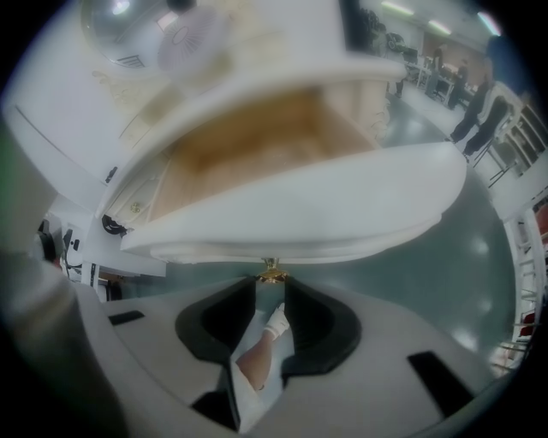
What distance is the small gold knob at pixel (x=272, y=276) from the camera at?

Roughly 4.5 inches.

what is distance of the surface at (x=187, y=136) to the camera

That's 9.0 inches.

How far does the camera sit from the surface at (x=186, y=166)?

Roughly 10.1 inches.

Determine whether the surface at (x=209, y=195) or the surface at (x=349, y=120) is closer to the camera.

I'd say the surface at (x=349, y=120).

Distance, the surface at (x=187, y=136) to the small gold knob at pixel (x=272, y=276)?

It's about 12.8 inches.

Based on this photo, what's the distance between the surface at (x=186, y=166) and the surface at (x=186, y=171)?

Roughly 0.5 inches in a straight line.

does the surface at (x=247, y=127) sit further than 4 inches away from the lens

yes

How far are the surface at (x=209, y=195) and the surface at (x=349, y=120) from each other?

10.3 inches

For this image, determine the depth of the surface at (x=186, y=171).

That's 10.0 inches.

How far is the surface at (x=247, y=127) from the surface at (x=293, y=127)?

The distance is about 3.9 inches.

